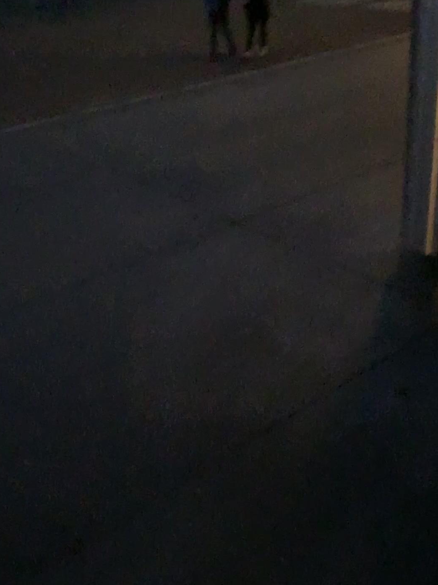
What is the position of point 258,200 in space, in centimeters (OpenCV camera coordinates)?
(22, -50, 368)

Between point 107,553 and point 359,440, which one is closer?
point 107,553

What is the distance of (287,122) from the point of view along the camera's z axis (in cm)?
494

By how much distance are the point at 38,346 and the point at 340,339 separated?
1.15 meters

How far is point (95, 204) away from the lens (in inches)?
152

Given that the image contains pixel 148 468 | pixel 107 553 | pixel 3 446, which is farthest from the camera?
pixel 3 446

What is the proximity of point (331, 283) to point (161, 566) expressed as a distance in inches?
58.0

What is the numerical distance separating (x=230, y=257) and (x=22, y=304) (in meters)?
0.94

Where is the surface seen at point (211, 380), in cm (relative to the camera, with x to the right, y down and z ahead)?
(-3, 30, 232)

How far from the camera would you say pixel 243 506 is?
1813 mm

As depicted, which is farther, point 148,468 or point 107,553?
point 148,468

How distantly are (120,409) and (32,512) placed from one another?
18.3 inches

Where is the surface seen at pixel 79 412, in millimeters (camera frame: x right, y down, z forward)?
(-461, 394, 2231)

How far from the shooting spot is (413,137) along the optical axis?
2.81 metres

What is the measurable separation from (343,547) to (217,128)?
12.4 feet

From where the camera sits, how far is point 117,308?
9.14 feet

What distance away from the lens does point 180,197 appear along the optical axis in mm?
3822

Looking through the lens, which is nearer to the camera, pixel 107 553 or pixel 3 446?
pixel 107 553

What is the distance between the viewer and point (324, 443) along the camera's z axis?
78.5 inches

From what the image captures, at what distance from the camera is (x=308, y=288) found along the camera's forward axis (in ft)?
9.11

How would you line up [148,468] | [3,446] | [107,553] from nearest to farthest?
[107,553] < [148,468] < [3,446]

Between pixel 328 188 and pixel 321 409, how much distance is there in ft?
6.23

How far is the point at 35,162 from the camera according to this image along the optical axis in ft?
15.1
